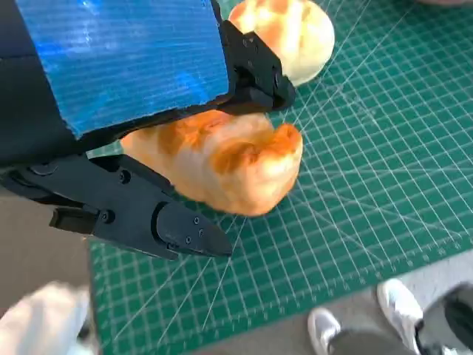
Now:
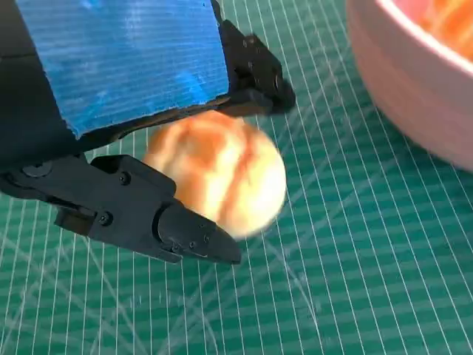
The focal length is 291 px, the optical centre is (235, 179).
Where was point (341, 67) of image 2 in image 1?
out of view
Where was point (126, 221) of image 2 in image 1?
on the gripper
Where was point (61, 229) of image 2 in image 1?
hidden
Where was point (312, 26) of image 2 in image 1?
out of view
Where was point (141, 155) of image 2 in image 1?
hidden
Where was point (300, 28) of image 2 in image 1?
out of view
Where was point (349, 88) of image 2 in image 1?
out of view
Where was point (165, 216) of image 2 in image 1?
on the gripper
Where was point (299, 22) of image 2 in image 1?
out of view
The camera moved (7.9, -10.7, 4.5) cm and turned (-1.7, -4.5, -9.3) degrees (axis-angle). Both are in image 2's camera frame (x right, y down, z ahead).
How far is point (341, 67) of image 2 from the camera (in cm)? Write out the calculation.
In image 1: out of view, so can't triangulate
Depth by eye ≈ 20.6 cm
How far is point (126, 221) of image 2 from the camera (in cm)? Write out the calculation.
In image 1: it moves with the camera, so can't triangulate
Depth by eye ≈ 8.2 cm
